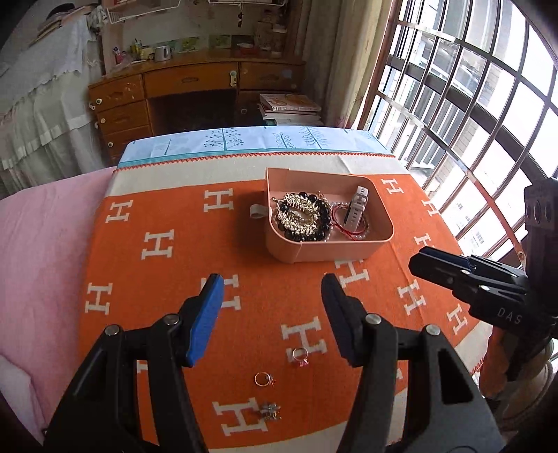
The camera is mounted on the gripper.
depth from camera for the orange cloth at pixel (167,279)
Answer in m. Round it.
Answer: 0.24 m
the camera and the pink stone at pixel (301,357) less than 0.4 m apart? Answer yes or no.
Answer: Yes
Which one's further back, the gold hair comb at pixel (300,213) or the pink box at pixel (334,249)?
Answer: The gold hair comb
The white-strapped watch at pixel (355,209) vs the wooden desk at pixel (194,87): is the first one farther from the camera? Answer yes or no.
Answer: No
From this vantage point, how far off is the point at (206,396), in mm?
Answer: 160 mm
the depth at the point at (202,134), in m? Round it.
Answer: 0.45 m
